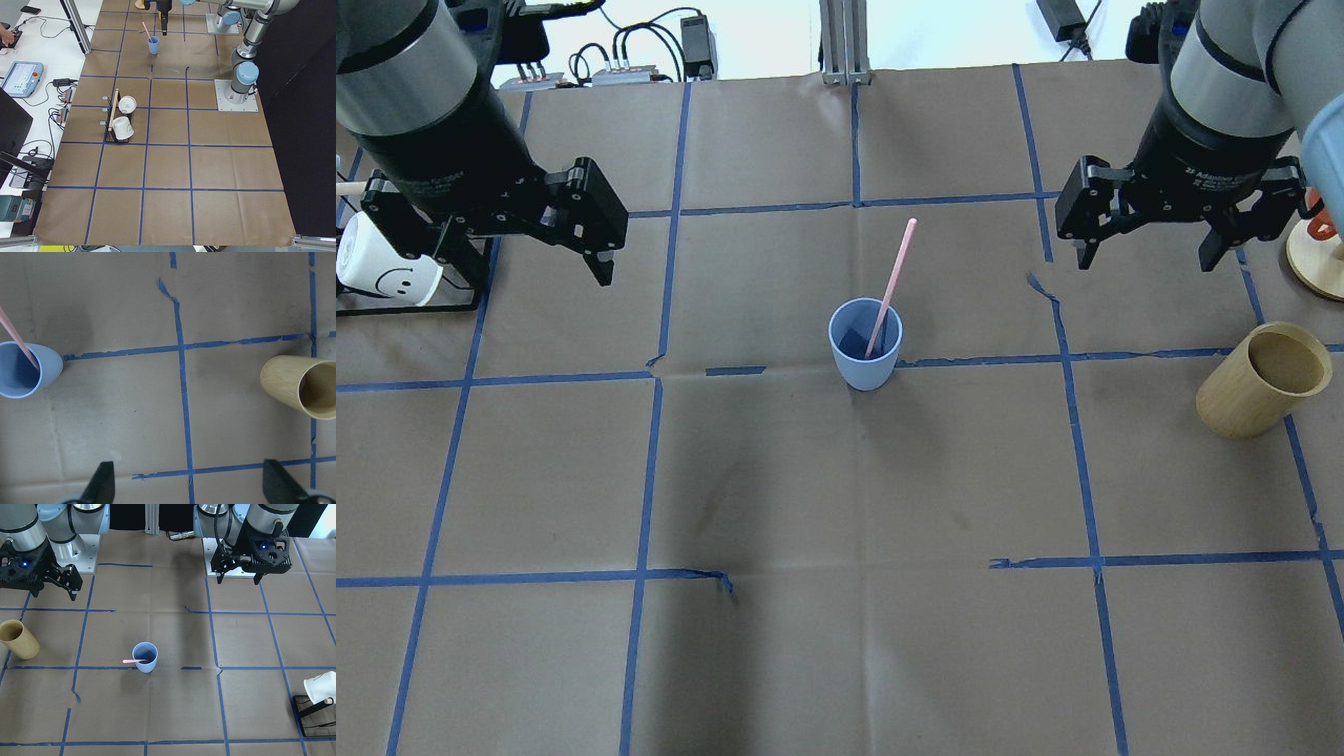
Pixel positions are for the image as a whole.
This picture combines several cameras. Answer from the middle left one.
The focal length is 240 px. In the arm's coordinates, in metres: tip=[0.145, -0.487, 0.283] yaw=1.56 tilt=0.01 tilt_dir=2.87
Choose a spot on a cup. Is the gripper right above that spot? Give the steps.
Cup: pixel (23, 370)
Spot straight below the gripper: (175, 397)
Offset right in the image ≈ -0.251 m
Offset up in the image ≈ 0.056 m
Image right, in the arm's axes = (cos(yaw), sin(yaw)) = (cos(1.56), sin(1.56)) = (0.011, 1.000)
Image up, in the arm's axes = (-sin(yaw), cos(yaw)) = (-1.000, 0.011)
Move = offset right · image right + offset up · image up = -0.251 · (0.011, 1.000) + 0.056 · (-1.000, 0.011) = (-0.059, -0.250) m
Target = tip + move = (0.145, -0.487) + (-0.059, -0.250) = (0.086, -0.737) m
Length of the move = √((-0.059)² + (-0.250)²) = 0.257 m
Lined up (within 0.02 m)? 0.257 ≥ 0.02, so no
